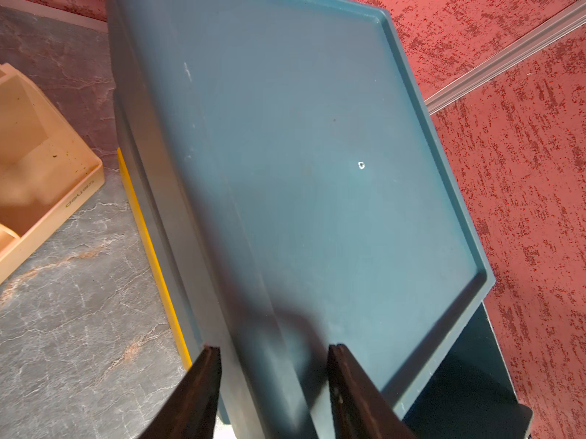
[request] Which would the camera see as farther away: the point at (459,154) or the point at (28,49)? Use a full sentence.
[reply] Out of the point at (459,154) and the point at (28,49), the one further from the camera is the point at (459,154).
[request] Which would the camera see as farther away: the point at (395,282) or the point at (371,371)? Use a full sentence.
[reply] Out of the point at (395,282) and the point at (371,371), the one further from the camera is the point at (395,282).
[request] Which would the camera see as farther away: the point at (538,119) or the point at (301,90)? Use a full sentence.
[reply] Out of the point at (538,119) and the point at (301,90), the one further from the camera is the point at (538,119).
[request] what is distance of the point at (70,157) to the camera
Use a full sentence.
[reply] The depth of the point at (70,157) is 23.1 cm.
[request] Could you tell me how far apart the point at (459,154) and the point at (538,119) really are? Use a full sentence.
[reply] In the real scene, the point at (459,154) and the point at (538,119) are separated by 15.5 cm, point to point.
